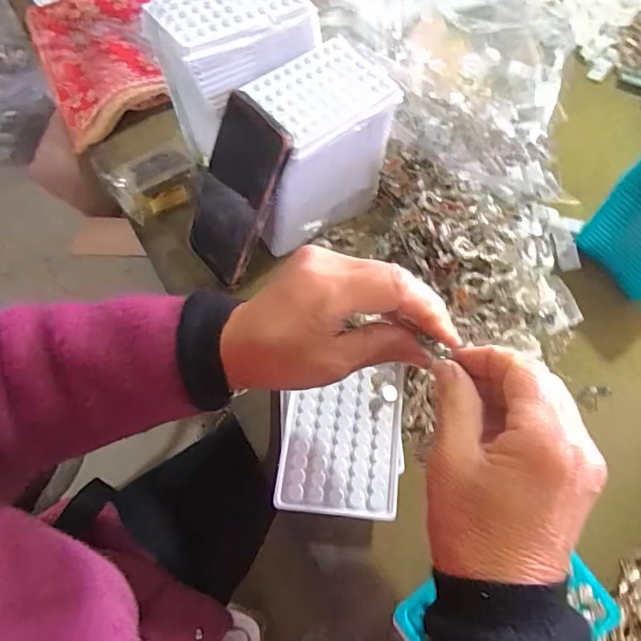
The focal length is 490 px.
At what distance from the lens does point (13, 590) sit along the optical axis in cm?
25.9

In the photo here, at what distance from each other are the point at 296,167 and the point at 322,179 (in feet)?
0.146

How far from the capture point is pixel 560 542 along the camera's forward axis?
7.88 inches

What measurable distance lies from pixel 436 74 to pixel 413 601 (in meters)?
0.580

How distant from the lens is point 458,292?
414 millimetres

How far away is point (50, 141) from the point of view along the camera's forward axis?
1.159 meters

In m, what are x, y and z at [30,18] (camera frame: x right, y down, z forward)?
(-0.353, -0.374, 0.651)

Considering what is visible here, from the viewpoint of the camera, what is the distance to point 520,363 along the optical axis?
0.234 meters

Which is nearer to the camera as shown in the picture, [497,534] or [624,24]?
[497,534]

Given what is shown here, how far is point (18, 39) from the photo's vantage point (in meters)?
1.364

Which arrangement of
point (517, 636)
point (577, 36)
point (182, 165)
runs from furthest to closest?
point (577, 36)
point (182, 165)
point (517, 636)

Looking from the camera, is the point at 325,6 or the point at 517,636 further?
the point at 325,6

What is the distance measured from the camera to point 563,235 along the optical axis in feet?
1.647

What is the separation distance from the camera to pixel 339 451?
39.8cm

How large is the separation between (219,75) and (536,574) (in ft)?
1.392

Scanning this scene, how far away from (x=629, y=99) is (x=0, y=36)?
1484mm

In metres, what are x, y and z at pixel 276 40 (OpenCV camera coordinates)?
(-0.035, -0.241, 0.433)

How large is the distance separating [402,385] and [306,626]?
0.754 m

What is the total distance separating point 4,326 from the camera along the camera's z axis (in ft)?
1.042

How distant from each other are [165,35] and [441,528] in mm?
432

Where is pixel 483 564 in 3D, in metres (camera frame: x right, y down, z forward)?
(0.068, 0.100, 0.197)

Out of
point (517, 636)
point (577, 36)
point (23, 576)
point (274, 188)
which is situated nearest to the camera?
point (517, 636)

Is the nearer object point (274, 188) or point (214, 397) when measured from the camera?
point (214, 397)
